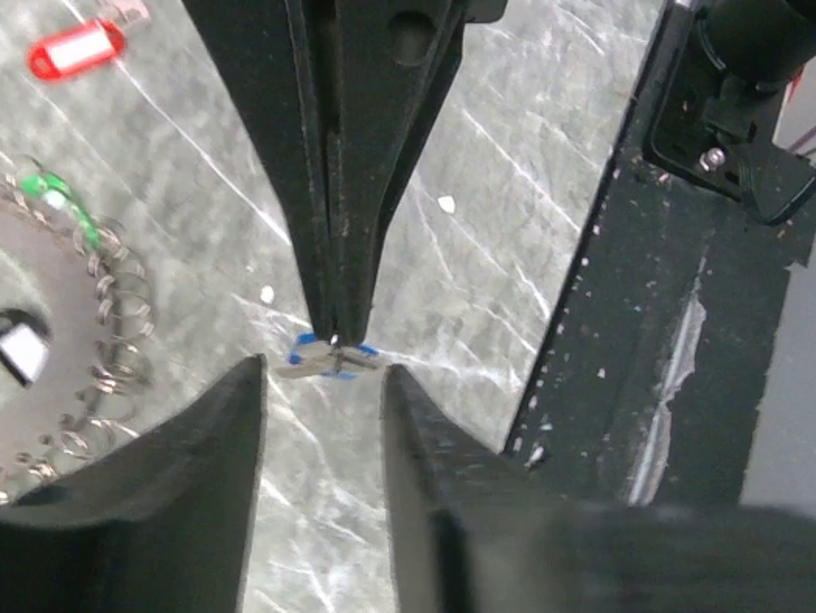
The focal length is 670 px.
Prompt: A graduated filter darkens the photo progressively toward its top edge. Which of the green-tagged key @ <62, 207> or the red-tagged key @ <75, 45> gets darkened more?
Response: the red-tagged key

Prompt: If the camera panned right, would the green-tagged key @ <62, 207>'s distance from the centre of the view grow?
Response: yes

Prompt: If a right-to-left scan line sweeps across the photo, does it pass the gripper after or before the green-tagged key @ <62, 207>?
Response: before

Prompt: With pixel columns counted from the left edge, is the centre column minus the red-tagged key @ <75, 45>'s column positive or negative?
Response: positive

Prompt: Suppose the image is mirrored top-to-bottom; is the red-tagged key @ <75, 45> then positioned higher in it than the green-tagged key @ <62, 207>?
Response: no

